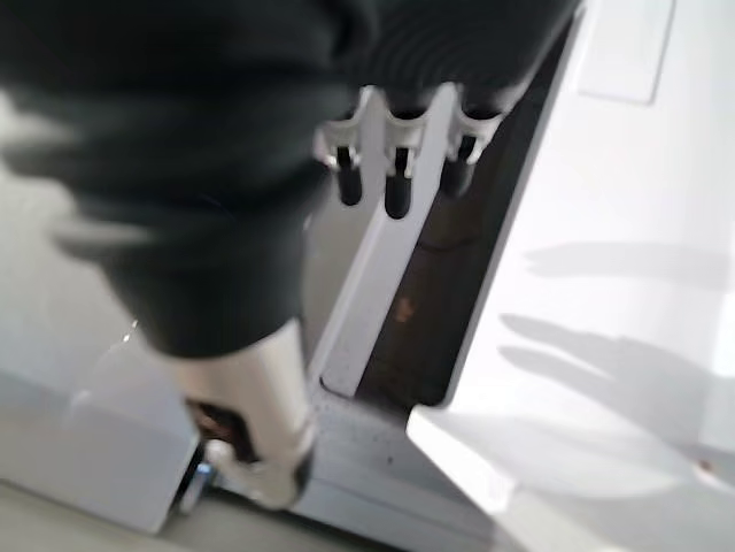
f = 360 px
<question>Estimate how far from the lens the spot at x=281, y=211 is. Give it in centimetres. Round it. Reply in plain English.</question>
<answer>The z-distance from the camera to the spot at x=281, y=211 is 6 centimetres.</answer>
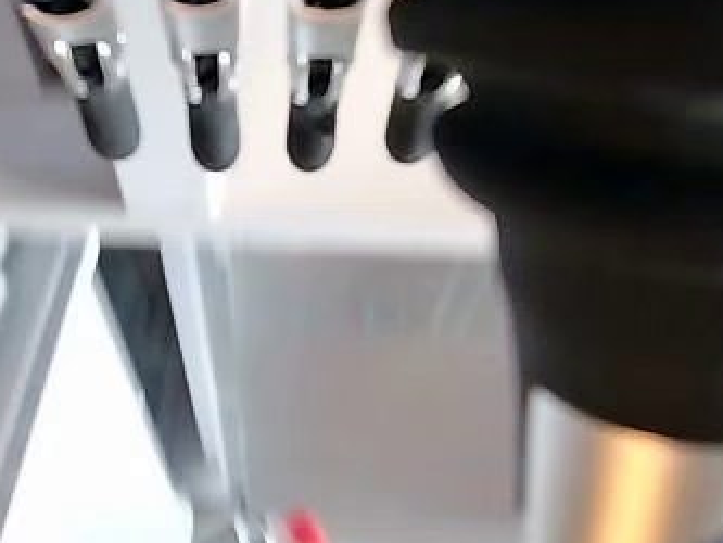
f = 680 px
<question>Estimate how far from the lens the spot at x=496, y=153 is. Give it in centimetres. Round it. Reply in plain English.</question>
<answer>The z-distance from the camera to the spot at x=496, y=153 is 7 centimetres.</answer>
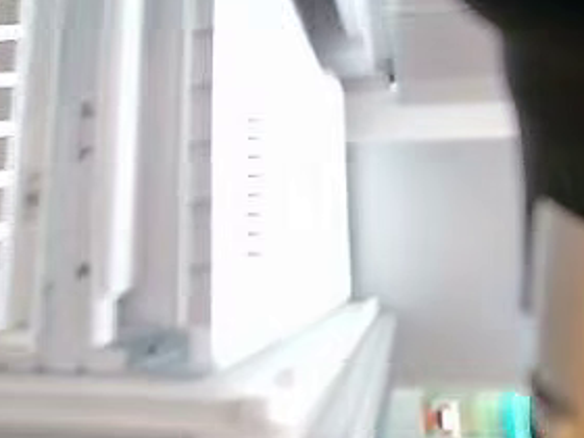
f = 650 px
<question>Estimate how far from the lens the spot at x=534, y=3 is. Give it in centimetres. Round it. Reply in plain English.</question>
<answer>The z-distance from the camera to the spot at x=534, y=3 is 6 centimetres.</answer>
